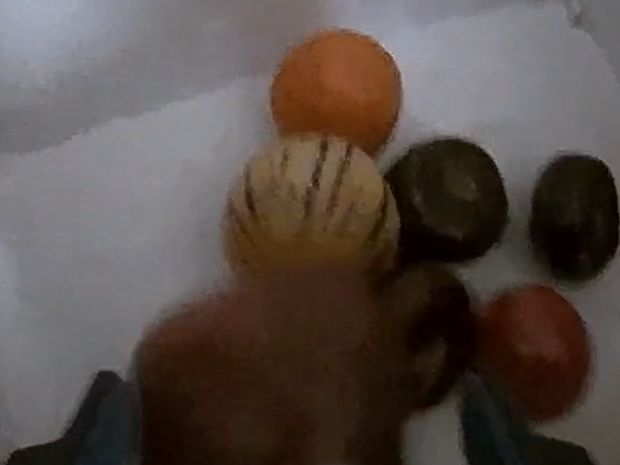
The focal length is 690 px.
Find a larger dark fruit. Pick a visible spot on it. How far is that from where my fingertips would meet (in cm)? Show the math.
Where the fingertips would meet: at (300, 398), depth ~ 13.1 cm
Larger dark fruit: at (577, 229), depth ~ 17.5 cm
Ahead = object depth - fingertip depth = 17.5 - 13.1 = 4.4 cm
Right of the fingertips ~ 7.5 cm
Down from the fingertips ~ -3.2 cm
Total distance = sqrt(ahead**2 + right**2 + down**2) = sqrt(4.4**2 + 7.5**2 + (-3.2)**2) = 9.3 cm
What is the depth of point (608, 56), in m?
0.220
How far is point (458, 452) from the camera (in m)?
0.174
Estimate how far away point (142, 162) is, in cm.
19.9
